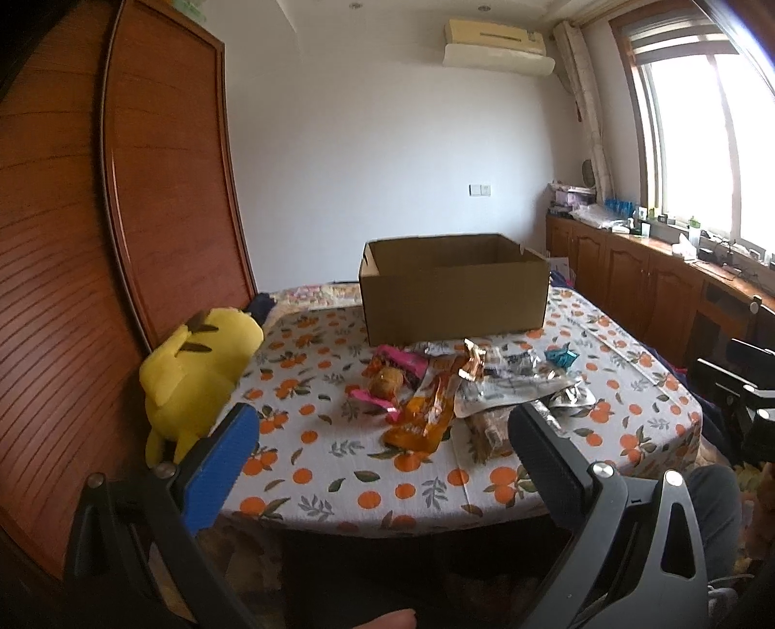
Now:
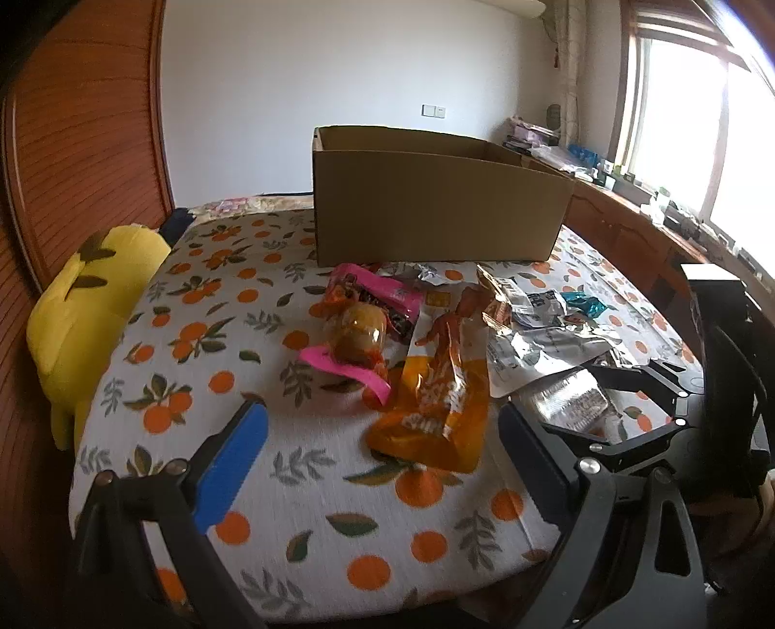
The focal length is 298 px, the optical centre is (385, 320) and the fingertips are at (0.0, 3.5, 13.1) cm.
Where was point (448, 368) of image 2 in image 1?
[433, 401]
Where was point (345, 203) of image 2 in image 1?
[382, 307]
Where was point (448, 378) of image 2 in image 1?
[431, 405]
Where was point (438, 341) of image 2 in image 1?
[434, 388]
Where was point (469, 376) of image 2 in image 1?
[446, 406]
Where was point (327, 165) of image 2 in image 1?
[369, 286]
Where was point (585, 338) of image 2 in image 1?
[541, 382]
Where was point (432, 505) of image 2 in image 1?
[412, 471]
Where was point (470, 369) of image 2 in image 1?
[448, 402]
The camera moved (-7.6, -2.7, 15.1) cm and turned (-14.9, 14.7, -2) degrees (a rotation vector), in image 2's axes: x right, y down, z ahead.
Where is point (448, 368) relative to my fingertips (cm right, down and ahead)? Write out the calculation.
In image 1: (433, 401)
Lens distortion: small
Without the rotation = (433, 401) rotated by (14.9, -14.7, 2) degrees = (354, 321)
Parallax in x = 354 − 448 = -94 px
Pixels from centre = 354 − 385 = -31 px
Depth = (focal length × move right − pixels from centre × move ahead) / parallax = (298 × (-7.6) − (-31) × 15.1) / (-94) = (-2264.8 − (-468.1)) / (-94) = -1796.7 / (-94) = 19.1 cm
Right of the camera = (x − centre x) × depth / focal length = (448 − 385) × 19.1 / 298 = 4.0 cm
Down from the camera = (y − centre y) × depth / focal length = (368 − 320) × 19.1 / 298 = 3.1 cm
Offset = (right, down, depth) − fingertips = (4.0, 3.1, 19.1) − (0.0, 3.5, 13.1) = (4.0, -0.4, 6.0) cm
If I closed now, would that point be between the fingertips? no
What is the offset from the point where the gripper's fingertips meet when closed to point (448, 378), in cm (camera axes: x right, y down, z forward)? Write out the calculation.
In image 1: (431, 405)
Lens distortion: small
Without the rotation = (431, 405) rotated by (14.9, -14.7, 2) degrees = (352, 325)
Parallax in x = 352 − 448 = -96 px
Pixels from centre = 352 − 385 = -33 px
Depth = (focal length × move right − pixels from centre × move ahead) / parallax = (298 × (-7.6) − (-33) × 15.1) / (-96) = (-2264.8 − (-498.3)) / (-96) = -1766.5 / (-96) = 18.4 cm
Right of the camera = (x − centre x) × depth / focal length = (448 − 385) × 18.4 / 298 = 3.9 cm
Down from the camera = (y − centre y) × depth / focal length = (378 − 320) × 18.4 / 298 = 3.6 cm
Offset = (right, down, depth) − fingertips = (3.9, 3.6, 18.4) − (0.0, 3.5, 13.1) = (3.9, 0.1, 5.3) cm
If I closed now, would that point be between the fingertips? no
